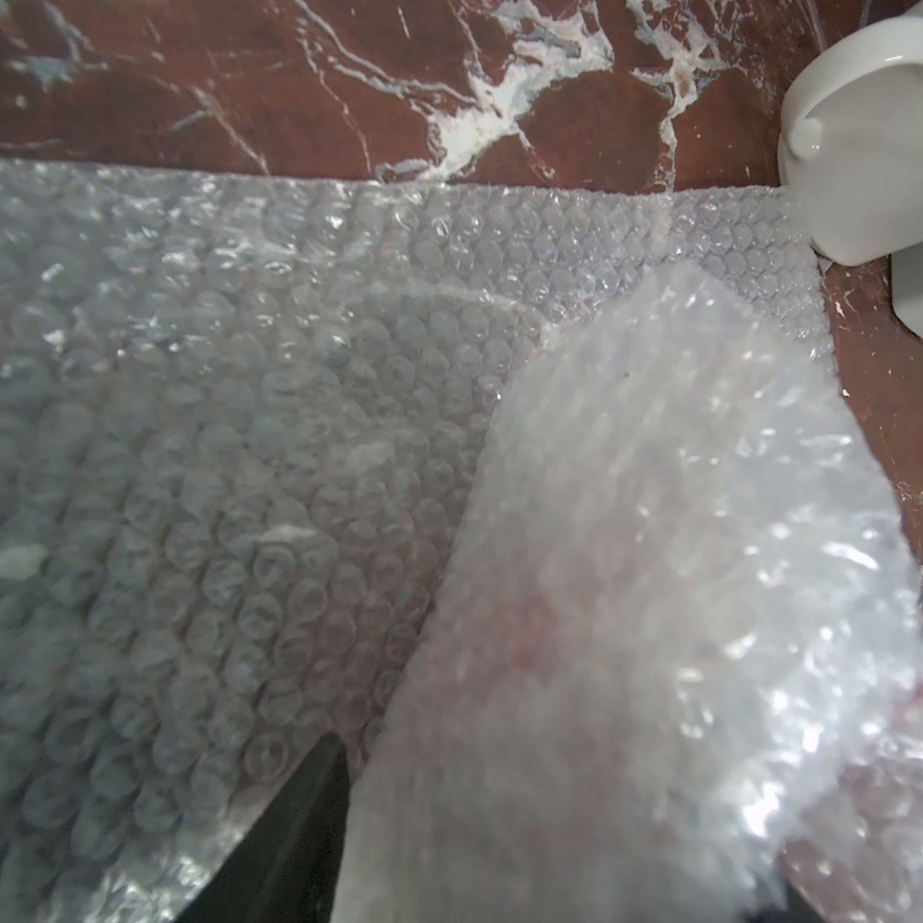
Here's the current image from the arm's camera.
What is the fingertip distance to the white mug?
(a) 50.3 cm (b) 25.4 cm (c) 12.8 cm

b

